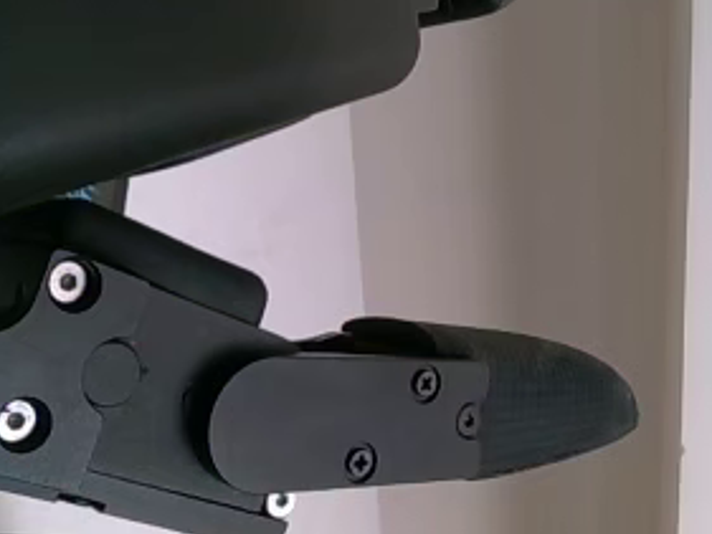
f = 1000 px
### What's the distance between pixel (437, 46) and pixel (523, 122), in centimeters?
Close to 6 cm.

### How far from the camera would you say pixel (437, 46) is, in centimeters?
I'd say 52 cm.

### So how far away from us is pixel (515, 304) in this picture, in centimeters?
Looks like 56 cm.

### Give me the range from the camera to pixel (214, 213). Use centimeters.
The camera is 37 cm from pixel (214, 213).

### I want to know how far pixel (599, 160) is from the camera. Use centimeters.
That's 53 cm.

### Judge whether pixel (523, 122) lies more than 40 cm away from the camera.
Yes

